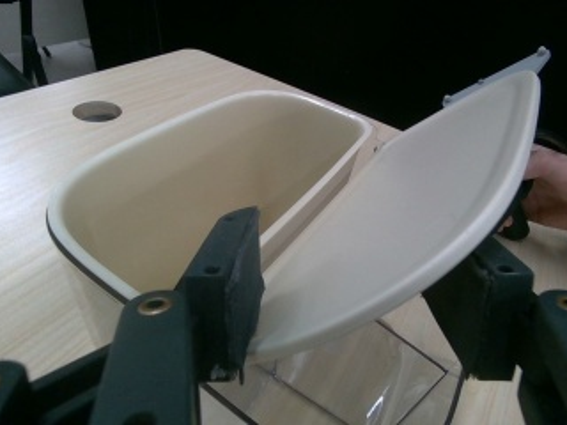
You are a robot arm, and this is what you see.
i need the depth for pixel (525, 335)
Measure in centimetres. A rough figure will do. Return JSON.

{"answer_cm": 7}

Which is nearest the camera out of pixel (231, 115) and pixel (220, 22)? Return JSON.

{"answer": "pixel (231, 115)"}

Looking at this photo, is pixel (38, 342) or pixel (190, 54) farther from where the picture was taken? Return JSON.

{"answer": "pixel (190, 54)"}

does pixel (202, 121) sit closer to the lens than pixel (271, 59) does
Return JSON.

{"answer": true}

I'd like to know the distance between pixel (190, 54) and pixel (525, 335). Measure in centimetres. A rough figure will do. Return JSON.

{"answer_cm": 63}

